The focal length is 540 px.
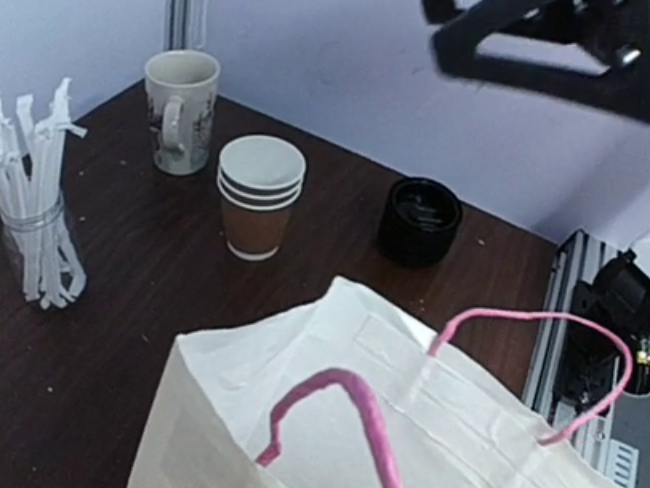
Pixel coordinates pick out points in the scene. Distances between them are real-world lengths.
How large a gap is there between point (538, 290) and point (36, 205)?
1.891 feet

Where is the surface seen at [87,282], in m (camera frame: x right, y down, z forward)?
(-0.259, 0.040, 0.549)

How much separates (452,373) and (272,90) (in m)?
0.696

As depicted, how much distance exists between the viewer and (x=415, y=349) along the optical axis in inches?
10.31

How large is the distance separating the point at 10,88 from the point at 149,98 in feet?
0.674

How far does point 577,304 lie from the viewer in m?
0.606

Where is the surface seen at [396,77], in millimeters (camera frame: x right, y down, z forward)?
(98, -239, 744)

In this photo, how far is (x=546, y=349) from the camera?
57.3cm

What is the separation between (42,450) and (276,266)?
31.9 cm

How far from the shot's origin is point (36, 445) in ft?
1.361

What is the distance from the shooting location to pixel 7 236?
0.446 meters

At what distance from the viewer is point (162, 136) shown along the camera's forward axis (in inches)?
22.80

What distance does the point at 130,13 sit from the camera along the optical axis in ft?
2.457

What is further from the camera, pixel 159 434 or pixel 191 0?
pixel 191 0

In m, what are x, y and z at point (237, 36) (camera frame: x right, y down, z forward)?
(-0.149, -0.336, 0.828)

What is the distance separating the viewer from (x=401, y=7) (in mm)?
677

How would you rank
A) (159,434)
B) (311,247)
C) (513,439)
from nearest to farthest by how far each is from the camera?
(159,434) < (513,439) < (311,247)

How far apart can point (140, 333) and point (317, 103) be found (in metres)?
0.475

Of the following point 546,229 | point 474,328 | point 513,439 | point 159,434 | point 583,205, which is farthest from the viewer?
point 546,229

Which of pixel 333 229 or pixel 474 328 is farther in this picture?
pixel 333 229

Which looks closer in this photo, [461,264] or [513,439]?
[513,439]

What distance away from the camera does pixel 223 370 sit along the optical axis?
0.210 m

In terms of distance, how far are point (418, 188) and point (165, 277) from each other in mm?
309
